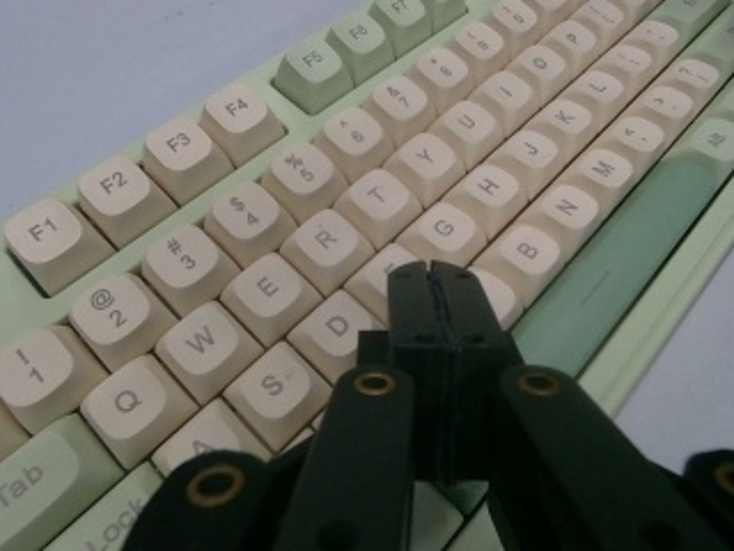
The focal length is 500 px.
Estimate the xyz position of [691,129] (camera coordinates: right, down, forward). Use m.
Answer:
(0.102, -0.045, 0.152)

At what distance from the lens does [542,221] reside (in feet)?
0.429

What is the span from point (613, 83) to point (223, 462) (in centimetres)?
15.8

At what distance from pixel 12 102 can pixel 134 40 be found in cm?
5.4

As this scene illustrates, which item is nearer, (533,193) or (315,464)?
(315,464)

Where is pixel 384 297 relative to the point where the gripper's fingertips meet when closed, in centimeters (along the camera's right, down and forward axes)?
(-0.8, -0.2, 0.4)

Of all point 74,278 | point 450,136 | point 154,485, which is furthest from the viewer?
point 450,136

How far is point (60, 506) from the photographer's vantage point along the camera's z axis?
96mm

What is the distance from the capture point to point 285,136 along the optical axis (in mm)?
145

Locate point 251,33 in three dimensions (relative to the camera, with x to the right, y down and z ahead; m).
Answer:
(-0.050, -0.105, 0.216)

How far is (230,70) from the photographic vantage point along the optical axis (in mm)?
204

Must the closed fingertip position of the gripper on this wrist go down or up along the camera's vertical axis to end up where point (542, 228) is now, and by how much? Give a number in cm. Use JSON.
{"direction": "up", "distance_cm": 2.0}

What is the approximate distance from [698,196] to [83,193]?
0.162 metres

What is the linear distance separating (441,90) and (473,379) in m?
0.103

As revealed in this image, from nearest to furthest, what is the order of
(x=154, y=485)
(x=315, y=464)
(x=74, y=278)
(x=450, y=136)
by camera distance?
(x=315, y=464) < (x=154, y=485) < (x=74, y=278) < (x=450, y=136)

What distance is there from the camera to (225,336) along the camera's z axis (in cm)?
11.2

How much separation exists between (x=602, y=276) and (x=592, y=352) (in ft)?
0.064

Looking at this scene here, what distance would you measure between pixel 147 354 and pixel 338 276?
0.047m

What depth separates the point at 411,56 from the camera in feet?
0.533

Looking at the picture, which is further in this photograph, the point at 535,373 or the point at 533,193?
the point at 533,193

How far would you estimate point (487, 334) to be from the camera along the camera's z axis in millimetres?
76

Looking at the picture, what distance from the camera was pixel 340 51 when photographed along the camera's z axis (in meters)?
0.154

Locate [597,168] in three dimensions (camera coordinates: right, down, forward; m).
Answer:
(0.065, -0.030, 0.139)

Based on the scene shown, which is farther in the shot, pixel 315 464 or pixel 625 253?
pixel 625 253

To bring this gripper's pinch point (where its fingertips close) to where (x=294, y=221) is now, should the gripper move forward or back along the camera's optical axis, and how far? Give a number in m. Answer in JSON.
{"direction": "forward", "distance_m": 0.018}

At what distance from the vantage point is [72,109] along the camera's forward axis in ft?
0.633

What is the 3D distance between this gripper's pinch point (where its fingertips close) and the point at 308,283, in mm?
28
